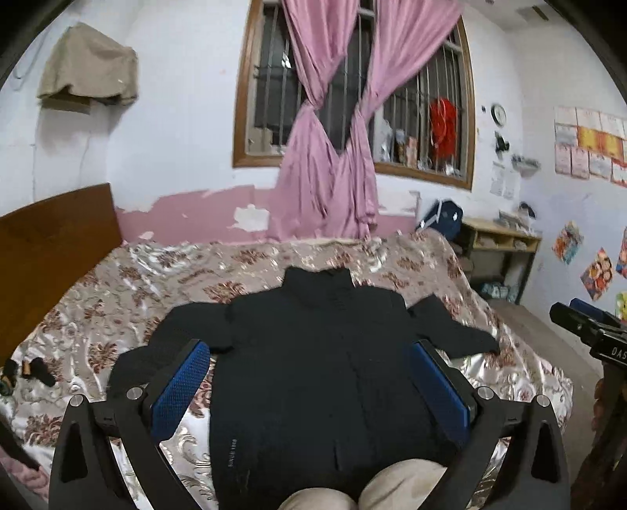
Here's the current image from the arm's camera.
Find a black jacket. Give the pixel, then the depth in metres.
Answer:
[314, 377], 0.452 metres
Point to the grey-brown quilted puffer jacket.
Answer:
Not in this picture
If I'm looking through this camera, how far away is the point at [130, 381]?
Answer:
0.394 metres
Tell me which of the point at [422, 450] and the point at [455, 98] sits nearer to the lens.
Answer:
The point at [422, 450]
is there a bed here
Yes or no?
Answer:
Yes
